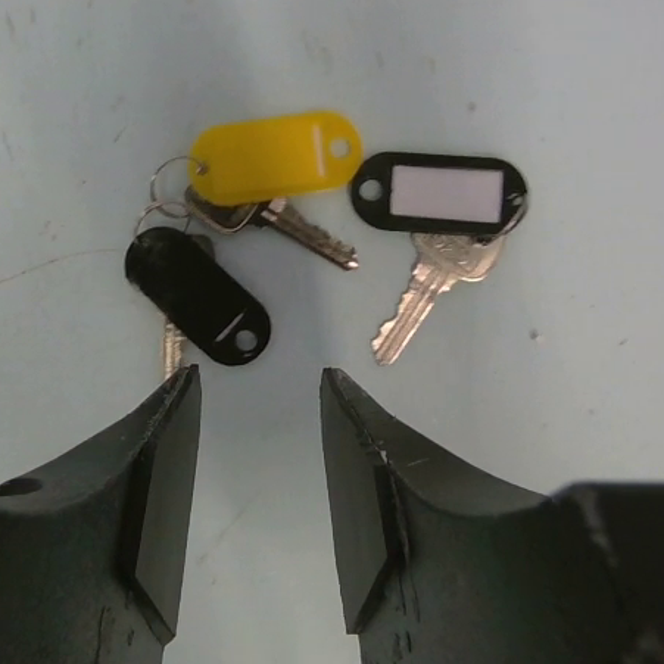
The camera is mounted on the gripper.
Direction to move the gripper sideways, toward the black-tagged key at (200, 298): left.
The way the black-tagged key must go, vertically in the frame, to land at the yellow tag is up.
